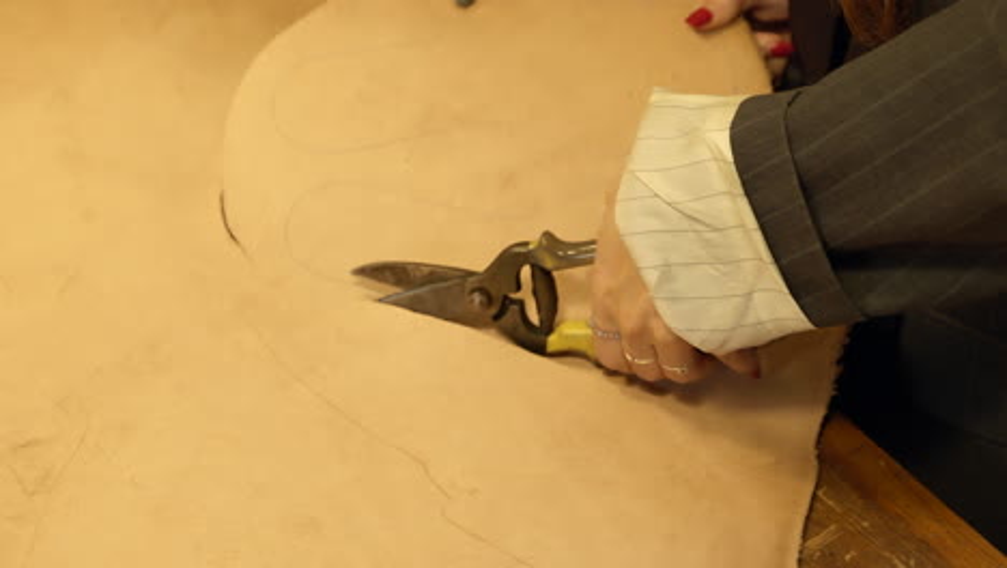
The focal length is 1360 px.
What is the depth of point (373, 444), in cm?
77.5
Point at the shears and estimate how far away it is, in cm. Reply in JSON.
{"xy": [498, 293], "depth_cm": 81.2}
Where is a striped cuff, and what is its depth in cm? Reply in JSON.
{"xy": [700, 229], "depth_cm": 67.0}
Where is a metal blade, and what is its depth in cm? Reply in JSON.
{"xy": [409, 274], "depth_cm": 85.2}
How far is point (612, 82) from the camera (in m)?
0.97
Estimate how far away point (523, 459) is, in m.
0.77
